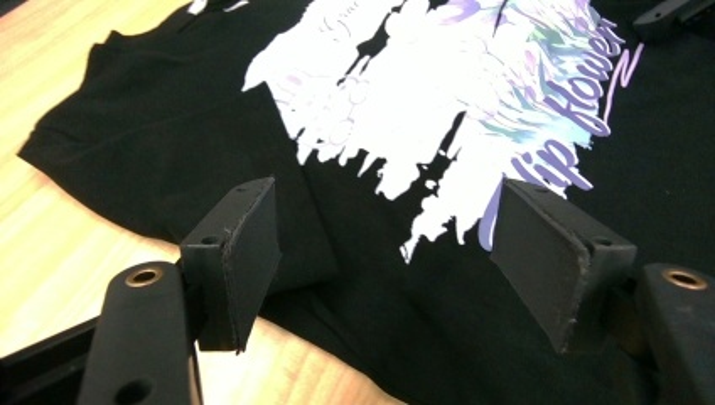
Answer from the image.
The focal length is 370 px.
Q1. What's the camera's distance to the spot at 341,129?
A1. 0.219 metres

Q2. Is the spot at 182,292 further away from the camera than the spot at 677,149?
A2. nope

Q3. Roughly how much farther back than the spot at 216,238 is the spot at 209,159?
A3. 0.142 metres

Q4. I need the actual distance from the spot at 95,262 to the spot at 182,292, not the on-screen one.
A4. 0.173 metres

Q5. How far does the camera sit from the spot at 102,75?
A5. 0.251 metres

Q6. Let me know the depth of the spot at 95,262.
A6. 0.198 metres

